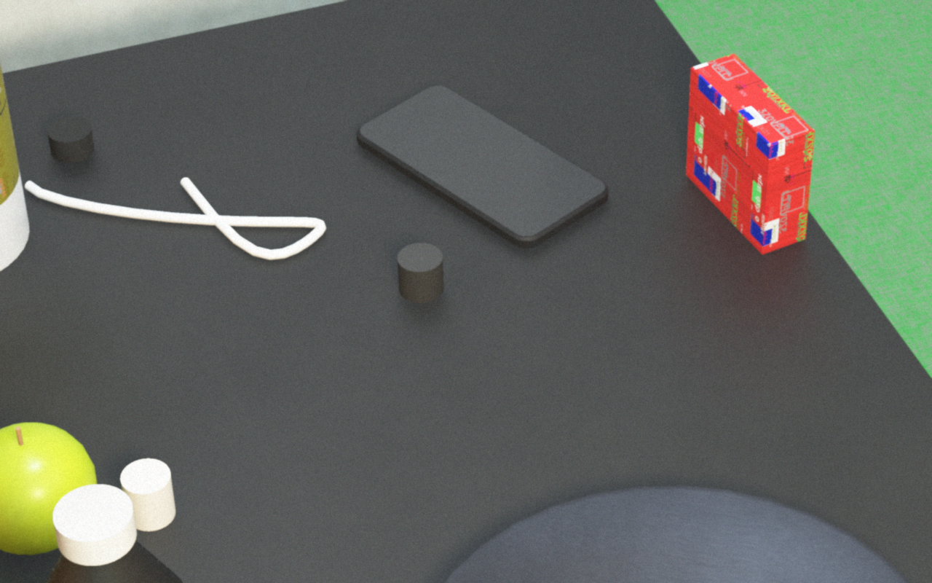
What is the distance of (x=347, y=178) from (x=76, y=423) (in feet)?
0.772

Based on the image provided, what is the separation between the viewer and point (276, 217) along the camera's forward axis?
1.357 meters

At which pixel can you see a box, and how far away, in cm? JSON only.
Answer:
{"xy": [749, 153], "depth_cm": 130.6}

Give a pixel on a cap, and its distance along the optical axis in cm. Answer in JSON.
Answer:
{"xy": [149, 493], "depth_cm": 116.8}

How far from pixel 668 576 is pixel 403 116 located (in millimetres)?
383

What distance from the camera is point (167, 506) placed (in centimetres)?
118.0

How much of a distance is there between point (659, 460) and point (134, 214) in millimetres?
341

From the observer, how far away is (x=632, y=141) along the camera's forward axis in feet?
4.627

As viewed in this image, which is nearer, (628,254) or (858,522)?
(858,522)

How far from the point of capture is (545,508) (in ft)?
3.904

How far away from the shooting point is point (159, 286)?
4.339ft

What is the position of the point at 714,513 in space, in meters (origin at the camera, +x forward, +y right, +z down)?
(1.157, 0.117, 0.104)

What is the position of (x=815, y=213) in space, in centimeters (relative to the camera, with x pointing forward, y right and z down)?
(275.8, 39.2, -8.8)

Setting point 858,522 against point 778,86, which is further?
point 778,86

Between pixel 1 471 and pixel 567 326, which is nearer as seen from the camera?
pixel 1 471

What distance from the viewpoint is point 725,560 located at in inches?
45.15

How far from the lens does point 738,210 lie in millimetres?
1339

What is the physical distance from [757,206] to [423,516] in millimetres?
267

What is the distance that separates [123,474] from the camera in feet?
3.863
